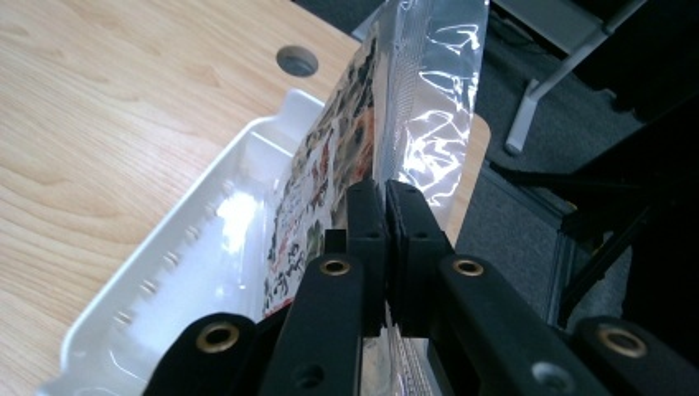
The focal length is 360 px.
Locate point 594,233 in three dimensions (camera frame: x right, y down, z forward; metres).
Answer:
(0.813, 0.119, 1.179)

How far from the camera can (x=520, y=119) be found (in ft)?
4.696

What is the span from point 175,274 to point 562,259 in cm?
127.2

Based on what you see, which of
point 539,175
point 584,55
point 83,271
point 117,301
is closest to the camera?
point 117,301

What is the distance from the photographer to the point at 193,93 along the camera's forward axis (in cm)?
35.6

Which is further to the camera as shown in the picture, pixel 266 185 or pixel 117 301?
pixel 266 185

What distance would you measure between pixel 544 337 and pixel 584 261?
1.422 metres

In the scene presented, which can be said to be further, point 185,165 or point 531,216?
point 531,216

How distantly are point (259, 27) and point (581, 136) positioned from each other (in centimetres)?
160.0

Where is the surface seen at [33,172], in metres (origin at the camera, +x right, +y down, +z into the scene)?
(-0.250, -0.020, 0.282)

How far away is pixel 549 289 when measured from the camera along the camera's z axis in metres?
1.142

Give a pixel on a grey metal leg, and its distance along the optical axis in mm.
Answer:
(572, 60), 1349 mm

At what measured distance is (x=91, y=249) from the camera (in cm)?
27.0

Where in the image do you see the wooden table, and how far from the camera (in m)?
[99,106], 0.321 m

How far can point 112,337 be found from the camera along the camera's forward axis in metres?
0.241

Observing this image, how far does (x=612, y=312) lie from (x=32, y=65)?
58.88 inches

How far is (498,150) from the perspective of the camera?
1.358m

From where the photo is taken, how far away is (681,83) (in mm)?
1524

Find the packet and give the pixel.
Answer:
[388,124]

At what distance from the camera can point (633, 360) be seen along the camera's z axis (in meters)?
0.052
